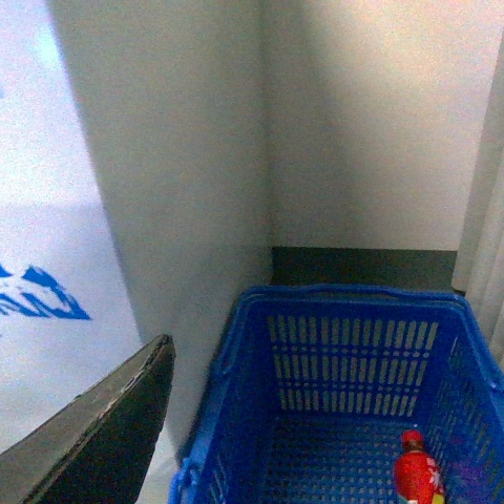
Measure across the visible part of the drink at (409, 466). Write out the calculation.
True size ≈ 6.3 cm
Edge pixels: (394, 466), (437, 466)
Apparent size = 437 − 394 = 43 px
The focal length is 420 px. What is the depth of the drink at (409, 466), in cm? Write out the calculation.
Distance = focal length × true size ÷ apparent size = 420 × 6.3 ÷ 43 = 61.5 cm
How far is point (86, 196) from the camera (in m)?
0.234
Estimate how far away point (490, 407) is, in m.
0.440
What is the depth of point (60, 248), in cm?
25.4
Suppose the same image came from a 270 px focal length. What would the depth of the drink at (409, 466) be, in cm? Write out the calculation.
Distance = focal length × true size ÷ apparent size = 270 × 6.3 ÷ 43 = 39.6 cm
